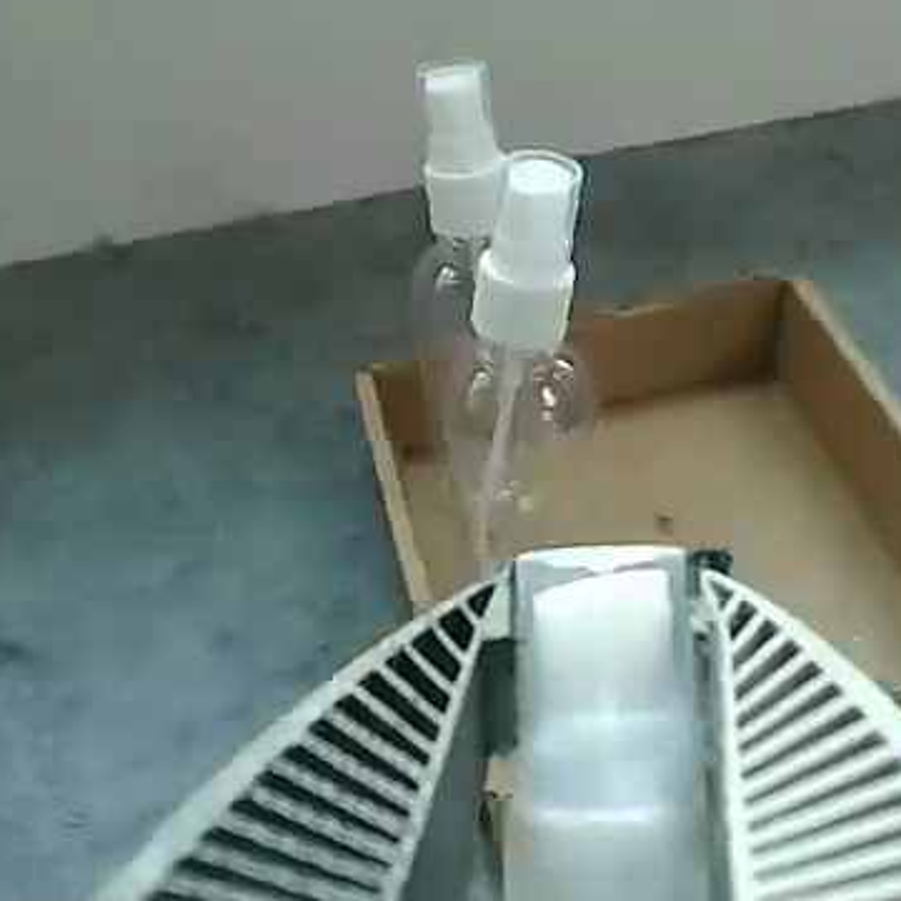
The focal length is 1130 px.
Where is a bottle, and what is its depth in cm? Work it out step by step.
Pixel: (519, 404)
Endpoints: (469, 350), (592, 382)
Apparent size = √((592 − 469)² + (382 − 350)²) = 127 px
True size ≈ 3.1 cm
Depth = focal length × true size ÷ apparent size = 1130 × 3.1 ÷ 127 = 27.6 cm
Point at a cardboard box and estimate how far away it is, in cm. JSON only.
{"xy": [754, 434], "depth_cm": 38.2}
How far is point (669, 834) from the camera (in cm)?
12.1
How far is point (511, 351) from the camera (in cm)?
26.7
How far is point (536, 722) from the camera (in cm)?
12.4
